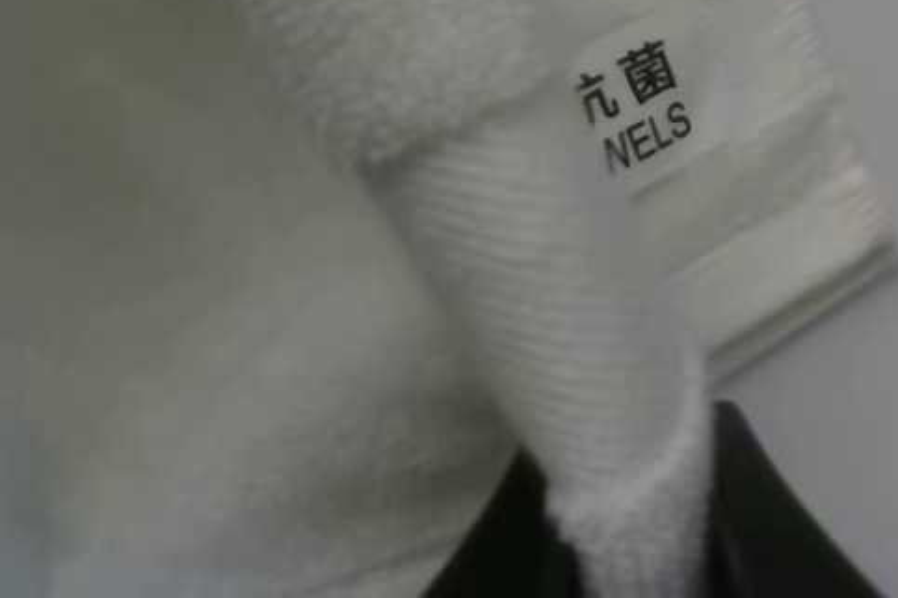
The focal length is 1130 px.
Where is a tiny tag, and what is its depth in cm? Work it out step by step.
Position in the image: (642, 77)
Opposite edges: (623, 27), (685, 162)
Span in pixels = sqrt((685 - 623)^2 + (162 - 27)^2) = 149 px
Real span ≈ 2.9 cm
Distance from the camera = focal length * real span / span in pixels = 1130 * 2.9 / 149 = 22.0 cm
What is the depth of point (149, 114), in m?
0.188
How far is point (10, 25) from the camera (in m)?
0.180
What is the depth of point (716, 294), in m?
0.226
